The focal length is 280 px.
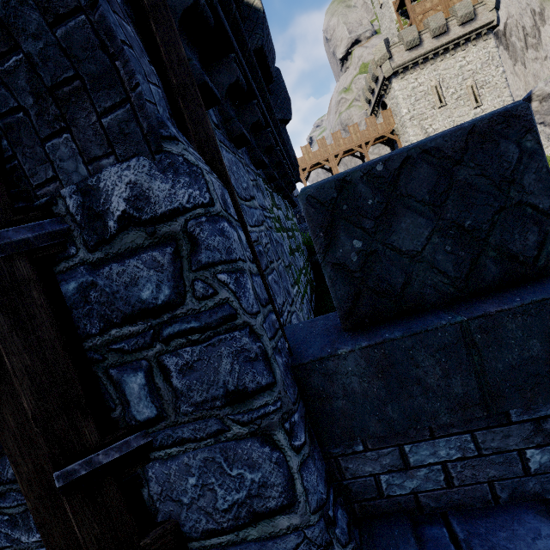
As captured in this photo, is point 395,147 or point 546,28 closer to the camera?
point 395,147

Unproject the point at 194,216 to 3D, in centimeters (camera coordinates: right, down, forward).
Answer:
(-38, -27, 129)

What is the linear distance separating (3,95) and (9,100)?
0.09 ft

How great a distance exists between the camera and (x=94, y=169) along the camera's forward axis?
52.6 inches

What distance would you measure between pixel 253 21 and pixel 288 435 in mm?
7413

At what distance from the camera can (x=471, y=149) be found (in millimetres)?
1563

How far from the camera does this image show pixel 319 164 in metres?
35.5

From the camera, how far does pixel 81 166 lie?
52.7 inches

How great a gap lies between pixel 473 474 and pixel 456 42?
39.2m

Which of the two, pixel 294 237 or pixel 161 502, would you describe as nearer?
pixel 161 502

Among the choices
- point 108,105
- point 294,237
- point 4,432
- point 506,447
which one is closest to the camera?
point 108,105

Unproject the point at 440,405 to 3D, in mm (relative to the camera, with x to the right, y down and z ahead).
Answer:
(894, 703, 1485)

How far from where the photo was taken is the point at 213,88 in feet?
7.39

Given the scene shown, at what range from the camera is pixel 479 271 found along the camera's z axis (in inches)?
64.1

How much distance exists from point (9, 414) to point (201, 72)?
2589 mm

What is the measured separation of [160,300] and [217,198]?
1.89 ft

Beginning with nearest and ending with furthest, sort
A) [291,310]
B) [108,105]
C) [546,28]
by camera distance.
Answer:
[108,105]
[291,310]
[546,28]

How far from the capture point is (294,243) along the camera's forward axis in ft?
19.9

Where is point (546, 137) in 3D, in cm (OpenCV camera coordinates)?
(2613, -1317, 2642)

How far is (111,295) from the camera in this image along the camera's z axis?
1401mm

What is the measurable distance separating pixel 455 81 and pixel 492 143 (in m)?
36.9

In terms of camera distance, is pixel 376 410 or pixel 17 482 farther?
pixel 17 482

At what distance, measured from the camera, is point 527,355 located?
1.38 metres
